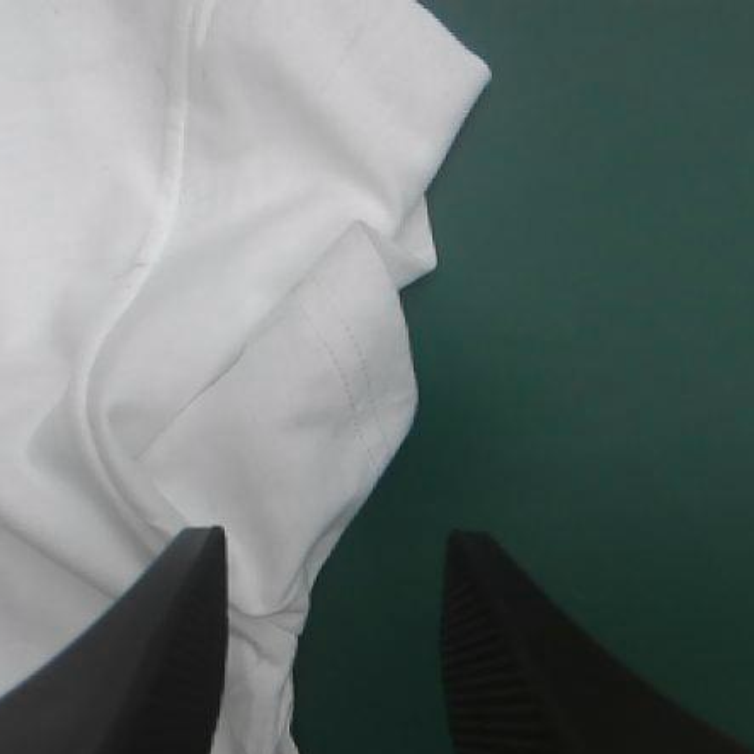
Please estimate how far the sleeve hem at (329, 368) lies ahead of the gripper tips along its pointing axis.
Options: 4.3 centimetres | 8.9 centimetres

8.9 centimetres

